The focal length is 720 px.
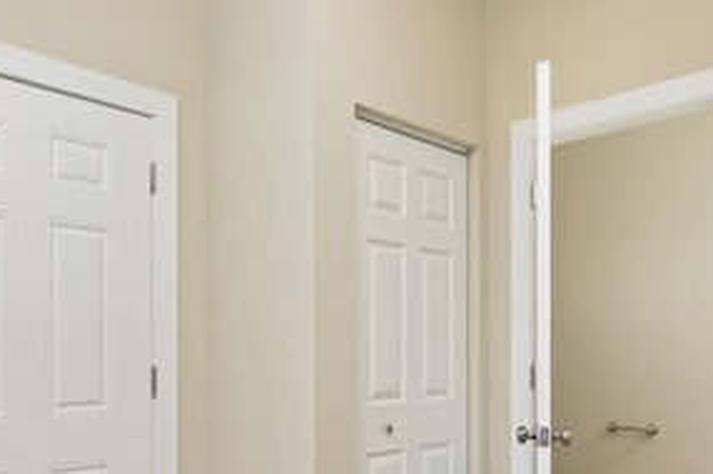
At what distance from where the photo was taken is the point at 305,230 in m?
2.36

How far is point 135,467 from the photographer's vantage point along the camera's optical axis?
2369 millimetres

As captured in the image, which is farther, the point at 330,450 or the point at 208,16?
the point at 208,16

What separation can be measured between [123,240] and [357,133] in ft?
2.97

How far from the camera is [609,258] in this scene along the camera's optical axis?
12.6 ft

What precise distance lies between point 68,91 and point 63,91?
16 mm

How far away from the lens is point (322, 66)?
8.04 ft

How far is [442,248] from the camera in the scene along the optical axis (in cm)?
297

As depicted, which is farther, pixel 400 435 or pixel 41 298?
pixel 400 435

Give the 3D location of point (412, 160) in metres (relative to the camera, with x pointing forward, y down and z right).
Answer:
(2.88, -0.27, 0.20)

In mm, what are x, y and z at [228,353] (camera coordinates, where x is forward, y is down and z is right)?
(2575, 432, -478)

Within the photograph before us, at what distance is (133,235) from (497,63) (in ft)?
5.57

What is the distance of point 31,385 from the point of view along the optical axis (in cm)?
214

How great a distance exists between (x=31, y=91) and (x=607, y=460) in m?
3.16

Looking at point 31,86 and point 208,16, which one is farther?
point 208,16

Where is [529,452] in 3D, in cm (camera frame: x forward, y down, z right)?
(289, 89, 70)

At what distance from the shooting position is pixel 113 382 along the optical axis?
7.71 ft

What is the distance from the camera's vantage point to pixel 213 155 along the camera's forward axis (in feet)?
9.00

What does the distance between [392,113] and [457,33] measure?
0.60 meters

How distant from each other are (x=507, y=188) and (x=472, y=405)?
92cm

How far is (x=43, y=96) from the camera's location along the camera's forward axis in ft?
7.59
